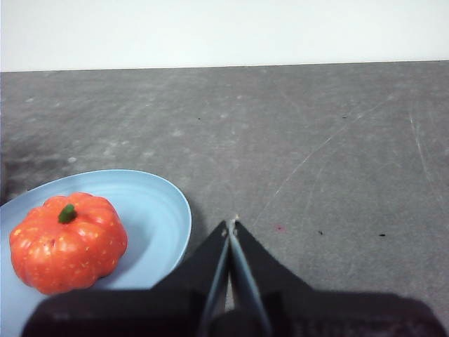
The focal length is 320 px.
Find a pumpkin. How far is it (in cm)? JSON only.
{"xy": [67, 242], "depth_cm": 22.2}
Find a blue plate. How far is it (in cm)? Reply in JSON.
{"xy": [165, 211], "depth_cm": 31.6}
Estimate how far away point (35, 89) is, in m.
0.681
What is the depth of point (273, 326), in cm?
6.4
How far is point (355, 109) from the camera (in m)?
0.498
